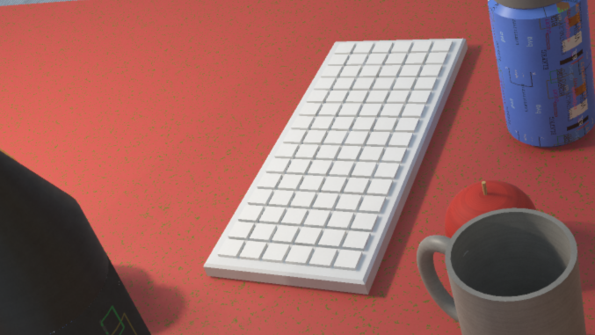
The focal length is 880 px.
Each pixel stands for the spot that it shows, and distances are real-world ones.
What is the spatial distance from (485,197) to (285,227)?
0.161 metres

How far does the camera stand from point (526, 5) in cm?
60.1

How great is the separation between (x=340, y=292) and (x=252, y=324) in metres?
0.065

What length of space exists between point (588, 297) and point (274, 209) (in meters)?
0.239

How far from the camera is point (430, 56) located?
787 mm

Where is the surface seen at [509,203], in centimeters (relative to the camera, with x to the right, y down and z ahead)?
(13.5, 2.3, 56.6)

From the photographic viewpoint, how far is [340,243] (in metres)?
0.634

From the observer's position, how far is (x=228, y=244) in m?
0.663

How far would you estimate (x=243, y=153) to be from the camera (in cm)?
77.9

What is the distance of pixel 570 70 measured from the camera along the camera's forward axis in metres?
0.630

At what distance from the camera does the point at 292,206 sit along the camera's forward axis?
680mm

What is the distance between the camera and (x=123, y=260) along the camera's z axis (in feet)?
2.324

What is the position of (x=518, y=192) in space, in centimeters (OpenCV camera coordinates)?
(14.3, 1.7, 57.5)

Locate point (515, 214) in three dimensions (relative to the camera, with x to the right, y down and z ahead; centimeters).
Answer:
(12.1, 2.6, 49.1)

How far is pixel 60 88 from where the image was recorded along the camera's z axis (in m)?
0.966

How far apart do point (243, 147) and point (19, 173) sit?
372mm

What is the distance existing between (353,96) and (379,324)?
0.812ft
